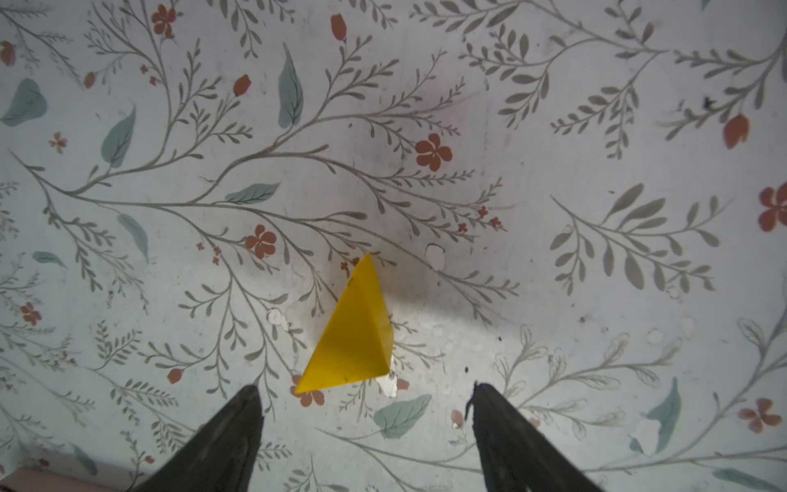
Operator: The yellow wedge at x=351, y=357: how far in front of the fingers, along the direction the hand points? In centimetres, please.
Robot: 1.5
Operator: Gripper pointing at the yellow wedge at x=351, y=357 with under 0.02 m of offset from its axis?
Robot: Yep
